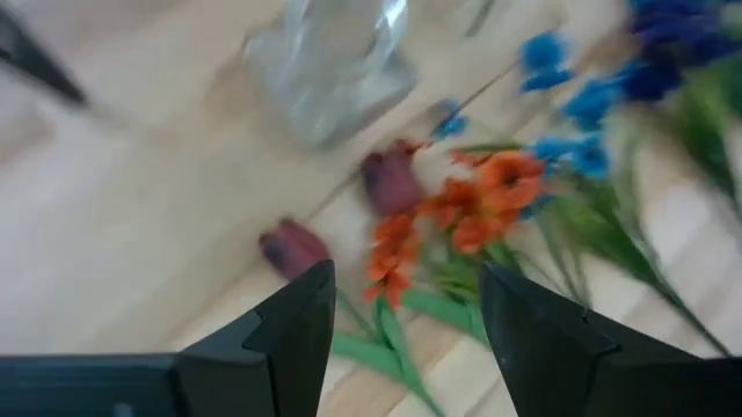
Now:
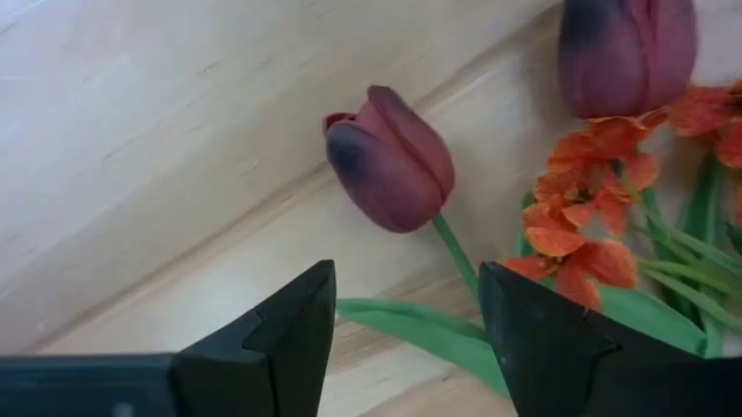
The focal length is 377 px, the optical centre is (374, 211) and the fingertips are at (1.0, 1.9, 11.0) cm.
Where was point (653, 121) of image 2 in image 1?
[413, 214]
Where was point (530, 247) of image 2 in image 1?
[370, 280]
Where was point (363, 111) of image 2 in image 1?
[278, 231]
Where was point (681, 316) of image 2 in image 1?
[455, 304]
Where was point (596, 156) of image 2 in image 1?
[391, 233]
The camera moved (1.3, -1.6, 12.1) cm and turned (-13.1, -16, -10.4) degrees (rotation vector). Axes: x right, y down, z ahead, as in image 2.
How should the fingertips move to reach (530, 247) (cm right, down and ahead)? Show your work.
In image 1: (370, 280)
Lens distortion: small
Without the rotation = (370, 280) rotated by (13.1, 16, 10.4) degrees = (472, 202)
Shift in x = 472 - 530 = -58 px
Pixels from centre = 472 - 374 = 98 px
Depth = (focal length * move right - pixels from centre * move ahead) / shift = (377 * 1.3 - 98 * 12.1) / (-58) = (490.1 - 1185.8) / (-58) = -695.7 / (-58) = 12.0 cm
Right of the camera = (x - centre x) * depth / focal length = (530 - 374) * 12.0 / 377 = 5.0 cm
Down from the camera = (y - centre y) * depth / focal length = (247 - 211) * 12.0 / 377 = 1.1 cm
From the fingertips = (right, down, depth) - fingertips = (5.0, 1.1, 12.0) - (1.0, 1.9, 11.0) = (4.0, -0.8, 1.0) cm
Would the fingertips close on that exact spot? maybe
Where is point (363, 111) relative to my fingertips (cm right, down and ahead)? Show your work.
In image 1: (278, 231)
Lens distortion: small
Without the rotation = (278, 231) rotated by (13.1, 16, 10.4) degrees = (390, 137)
Shift in x = 390 - 363 = 27 px
Pixels from centre = 390 - 374 = 16 px
Depth = (focal length * move right - pixels from centre * move ahead) / shift = (377 * 1.3 - 16 * 12.1) / 27 = (490.1 - 193.6) / 27 = 296.5 / 27 = 11.0 cm
Right of the camera = (x - centre x) * depth / focal length = (363 - 374) * 11.0 / 377 = -0.3 cm
Down from the camera = (y - centre y) * depth / focal length = (111 - 211) * 11.0 / 377 = -2.9 cm
From the fingertips = (right, down, depth) - fingertips = (-0.3, -2.9, 11.0) - (1.0, 1.9, 11.0) = (-1.3, -4.8, 0.0) cm
Would the fingertips close on that exact spot? no
